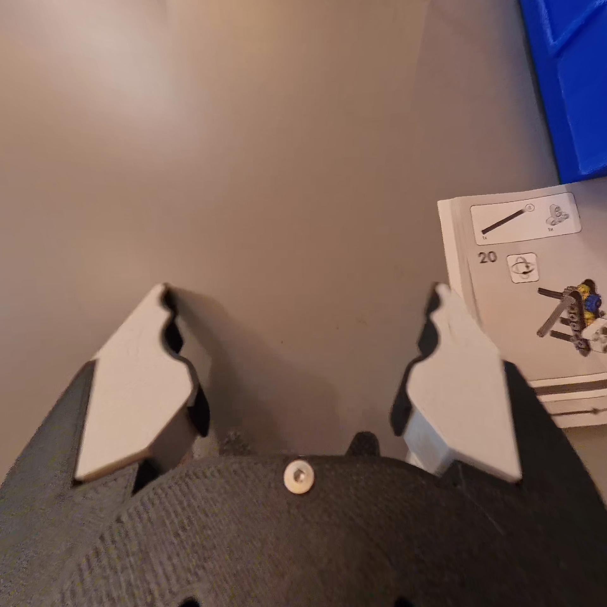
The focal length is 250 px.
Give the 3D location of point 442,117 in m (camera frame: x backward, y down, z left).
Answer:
(-0.153, -0.112, -0.084)

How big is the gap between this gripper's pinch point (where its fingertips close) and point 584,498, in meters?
0.128

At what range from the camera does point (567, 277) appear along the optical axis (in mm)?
138

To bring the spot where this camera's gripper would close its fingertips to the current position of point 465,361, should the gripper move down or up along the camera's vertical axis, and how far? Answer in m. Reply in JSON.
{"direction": "down", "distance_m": 0.033}

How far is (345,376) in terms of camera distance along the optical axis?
139 mm

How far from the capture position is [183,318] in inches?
5.57

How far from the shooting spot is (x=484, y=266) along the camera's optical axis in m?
0.141

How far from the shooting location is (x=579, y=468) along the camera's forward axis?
56 mm

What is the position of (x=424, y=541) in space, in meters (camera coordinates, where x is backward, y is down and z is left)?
(-0.042, 0.039, -0.020)

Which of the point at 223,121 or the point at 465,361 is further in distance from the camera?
the point at 223,121

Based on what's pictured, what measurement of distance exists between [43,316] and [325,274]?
0.520 feet

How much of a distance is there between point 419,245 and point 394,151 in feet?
0.191

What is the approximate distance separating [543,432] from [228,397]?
126 mm

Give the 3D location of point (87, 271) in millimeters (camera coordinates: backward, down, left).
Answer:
(-144, -18, 122)

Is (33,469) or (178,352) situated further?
(178,352)

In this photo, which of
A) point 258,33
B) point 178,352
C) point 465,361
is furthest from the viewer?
point 258,33

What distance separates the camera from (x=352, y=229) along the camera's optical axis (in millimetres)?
147

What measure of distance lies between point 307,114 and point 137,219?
11.8 cm

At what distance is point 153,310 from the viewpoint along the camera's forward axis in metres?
0.103

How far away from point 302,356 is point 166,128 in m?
0.157

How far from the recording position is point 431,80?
0.155m

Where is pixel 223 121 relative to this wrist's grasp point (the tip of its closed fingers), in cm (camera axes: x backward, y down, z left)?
(0.0, -9.5, 4.8)

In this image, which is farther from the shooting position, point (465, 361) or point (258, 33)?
point (258, 33)

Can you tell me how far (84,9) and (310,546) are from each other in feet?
0.946

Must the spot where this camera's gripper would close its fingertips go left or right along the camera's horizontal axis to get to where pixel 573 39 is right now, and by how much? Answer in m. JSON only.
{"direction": "right", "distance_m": 0.125}

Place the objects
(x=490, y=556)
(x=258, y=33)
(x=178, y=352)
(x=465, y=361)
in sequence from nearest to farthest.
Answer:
(x=490, y=556) < (x=465, y=361) < (x=178, y=352) < (x=258, y=33)

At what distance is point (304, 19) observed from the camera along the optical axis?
15.9 cm
